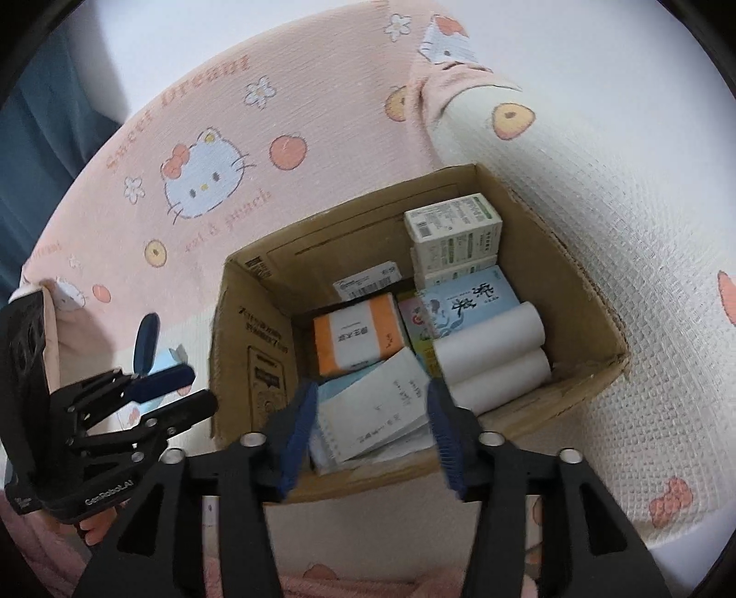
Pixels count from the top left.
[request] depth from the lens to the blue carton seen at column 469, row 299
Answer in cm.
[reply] Roughly 26.1 centimeters.
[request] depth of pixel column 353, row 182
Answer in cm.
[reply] Roughly 45.7 centimeters.
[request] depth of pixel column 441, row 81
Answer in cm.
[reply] Roughly 28.1 centimeters.
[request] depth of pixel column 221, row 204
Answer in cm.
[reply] Roughly 44.1 centimeters.
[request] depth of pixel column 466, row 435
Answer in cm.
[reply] Roughly 8.0 centimeters.
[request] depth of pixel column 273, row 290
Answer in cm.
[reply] Roughly 32.0 centimeters.
